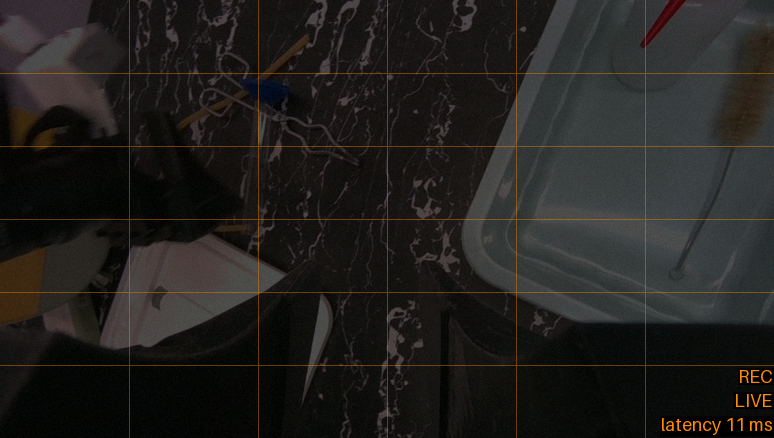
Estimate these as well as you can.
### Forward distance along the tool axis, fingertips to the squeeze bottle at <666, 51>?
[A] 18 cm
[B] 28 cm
A

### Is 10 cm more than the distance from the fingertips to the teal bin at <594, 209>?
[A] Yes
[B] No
B

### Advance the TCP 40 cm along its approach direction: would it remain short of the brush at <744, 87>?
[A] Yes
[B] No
B

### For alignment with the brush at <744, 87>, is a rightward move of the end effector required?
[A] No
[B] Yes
B

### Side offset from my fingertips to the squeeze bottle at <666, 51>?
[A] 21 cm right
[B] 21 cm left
A

